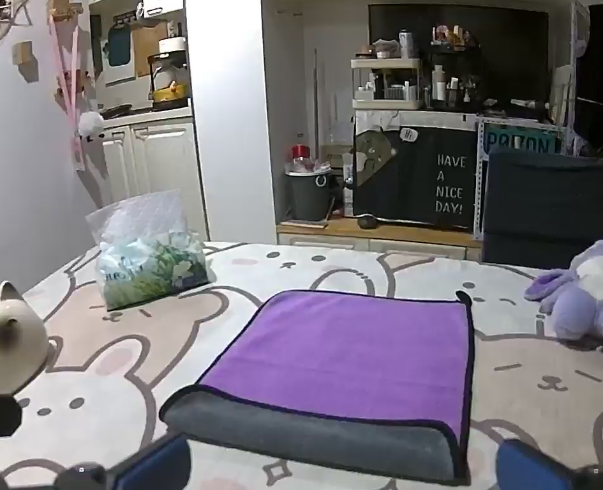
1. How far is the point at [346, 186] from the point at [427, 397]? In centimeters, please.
Roughly 214.2 cm in a straight line.
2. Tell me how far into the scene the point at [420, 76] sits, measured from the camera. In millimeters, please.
2176 mm, roughly.
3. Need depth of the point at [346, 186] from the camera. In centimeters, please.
It's 254.8 cm away.
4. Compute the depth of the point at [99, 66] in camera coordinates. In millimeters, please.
Roughly 3148 mm from the viewpoint.
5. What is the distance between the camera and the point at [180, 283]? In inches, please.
Depth: 29.3 in.
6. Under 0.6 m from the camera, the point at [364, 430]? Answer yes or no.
Yes
